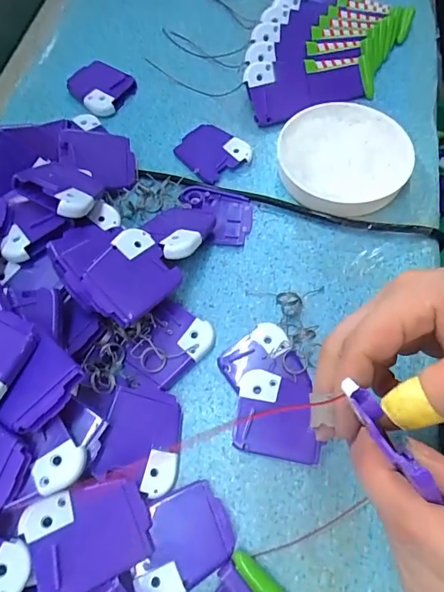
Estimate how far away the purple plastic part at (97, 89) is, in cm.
40.9
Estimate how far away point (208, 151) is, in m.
0.366
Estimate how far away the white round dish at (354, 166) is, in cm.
34.7
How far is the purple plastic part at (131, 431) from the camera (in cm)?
26.2
